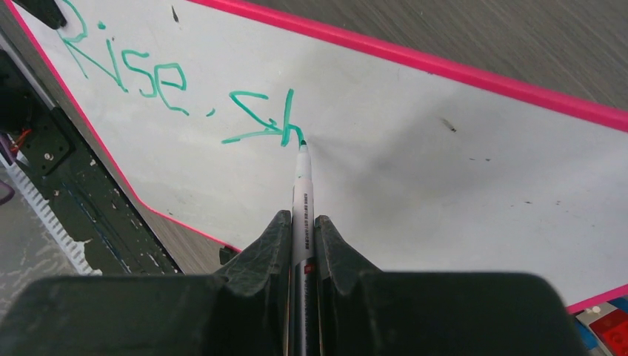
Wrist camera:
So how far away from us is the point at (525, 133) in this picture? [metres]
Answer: From where the picture was taken, the point at (525, 133) is about 0.135 m away.
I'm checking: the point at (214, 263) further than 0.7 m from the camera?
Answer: No.
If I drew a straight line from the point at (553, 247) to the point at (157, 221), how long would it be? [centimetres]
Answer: The vector from the point at (553, 247) to the point at (157, 221) has a length of 42.9 cm.
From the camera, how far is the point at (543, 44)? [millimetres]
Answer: The point at (543, 44) sits 339 mm from the camera.
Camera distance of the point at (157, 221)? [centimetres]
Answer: The depth of the point at (157, 221) is 43.4 cm.
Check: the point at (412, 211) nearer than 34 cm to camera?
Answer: Yes.
